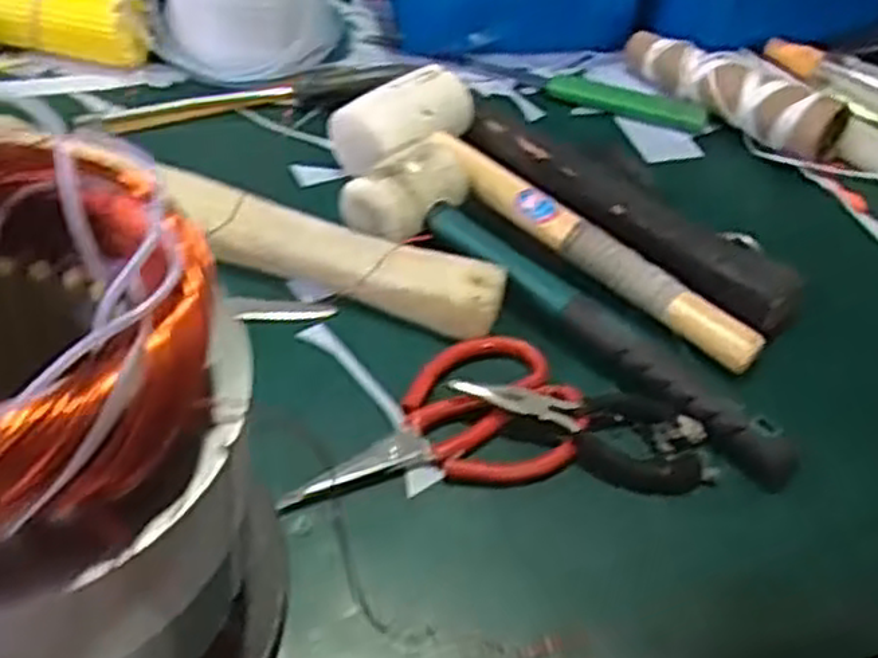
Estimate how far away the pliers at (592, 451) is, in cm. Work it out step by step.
Edge pixels: (448, 386), (708, 461)
Physical span across the view ≈ 13.8 cm
Span in the image = √((708 − 448)² + (461 − 386)²) = 271 px
Focal length ≈ 920 px
Depth = focal length × physical span / span in the image = 920 × 13.8 / 271 = 46.8 cm
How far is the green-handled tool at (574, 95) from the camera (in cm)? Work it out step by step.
Edge pixels: (467, 64), (710, 121)
Physical span across the view ≈ 18.7 cm
Span in the image = √((710 − 467)² + (121 − 64)²) = 250 px
Depth = focal length × physical span / span in the image = 920 × 18.7 / 250 = 68.8 cm
